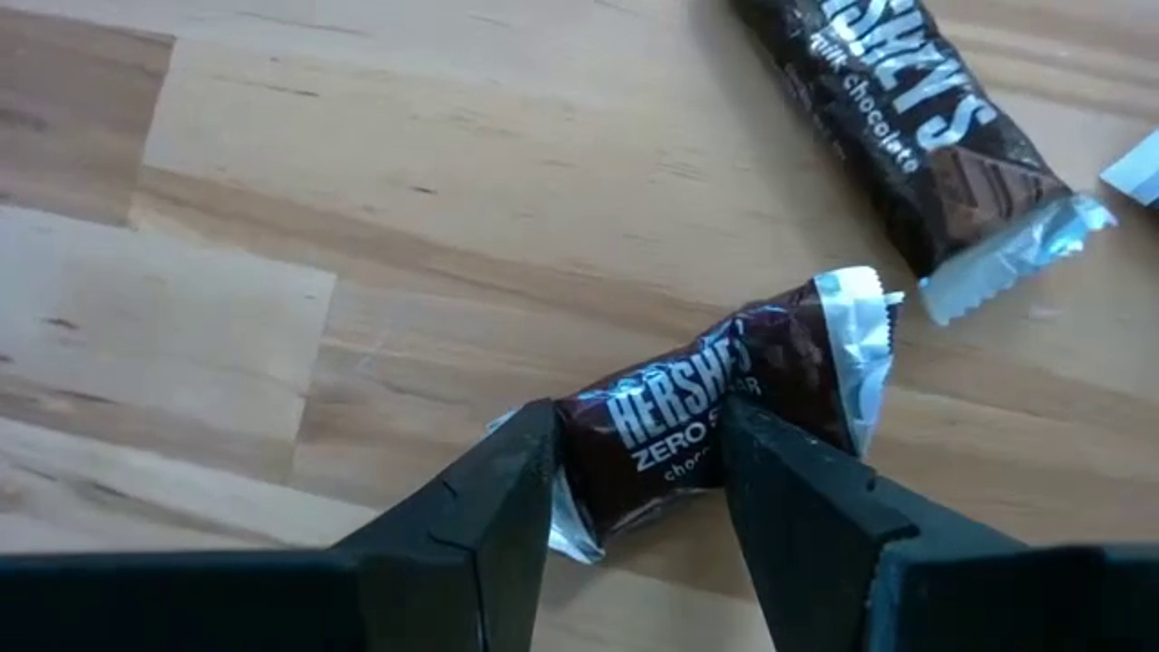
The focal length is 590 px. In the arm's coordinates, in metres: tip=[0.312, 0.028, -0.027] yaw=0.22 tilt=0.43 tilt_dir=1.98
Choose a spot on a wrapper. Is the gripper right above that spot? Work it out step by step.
Wrapper: pixel (984, 214)
Where the gripper would land: (649, 428)
Error right in the picture ≈ 0.050 m
Error up in the picture ≈ 0.034 m
Picture right, in the arm's axes = (cos(yaw), sin(yaw)) = (cos(0.22), sin(0.22)) = (0.976, 0.218)
Picture up, in the arm's axes = (-sin(yaw), cos(yaw)) = (-0.218, 0.976)
Move = error right * picture right + error up * picture up = 0.050 * (0.976, 0.218) + 0.034 * (-0.218, 0.976) = (0.041, 0.044) m
Target = tip + move = (0.312, 0.028) + (0.041, 0.044) = (0.353, 0.072) m
Distance to move = sqrt(0.041^2 + 0.044^2) = 0.060 m
Lined up (within 0.02 m)? 0.060 >= 0.02, so no
